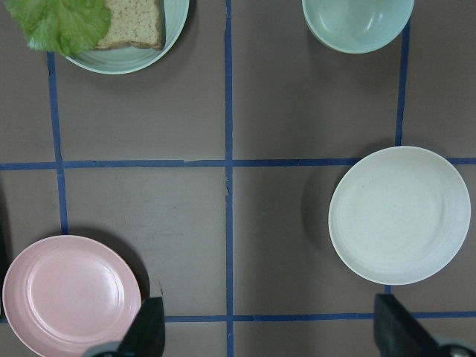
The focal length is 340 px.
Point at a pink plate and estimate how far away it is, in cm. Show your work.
Pixel: (71, 300)
Endpoints: (7, 319), (131, 270)
Span in pixels = √((131 - 7)² + (319 - 270)²) = 133 px
Real span ≈ 19.7 cm
Distance from the camera = focal length × real span / span in pixels = 340 × 19.7 / 133 = 50.4 cm
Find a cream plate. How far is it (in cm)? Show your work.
Pixel: (400, 215)
Endpoints: (348, 267), (451, 164)
Span in pixels = √((451 - 348)² + (267 - 164)²) = 146 px
Real span ≈ 20.1 cm
Distance from the camera = focal length × real span / span in pixels = 340 × 20.1 / 146 = 46.8 cm
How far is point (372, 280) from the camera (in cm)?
49.9
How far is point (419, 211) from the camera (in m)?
0.505
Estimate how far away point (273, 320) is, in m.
0.533
